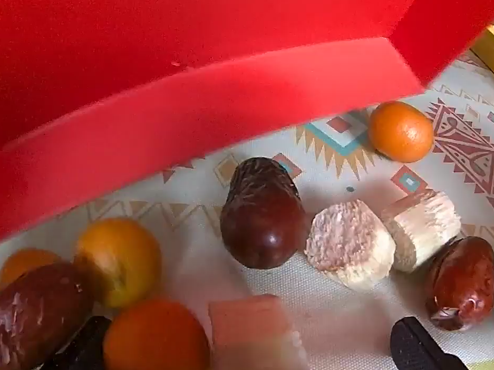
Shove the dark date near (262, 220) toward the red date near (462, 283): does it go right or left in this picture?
Right
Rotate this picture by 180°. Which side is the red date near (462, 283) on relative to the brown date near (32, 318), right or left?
Left
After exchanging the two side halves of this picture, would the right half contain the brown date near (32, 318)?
Yes
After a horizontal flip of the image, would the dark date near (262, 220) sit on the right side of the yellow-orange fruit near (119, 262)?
No
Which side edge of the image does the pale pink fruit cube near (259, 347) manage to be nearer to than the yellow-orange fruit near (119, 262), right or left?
Right
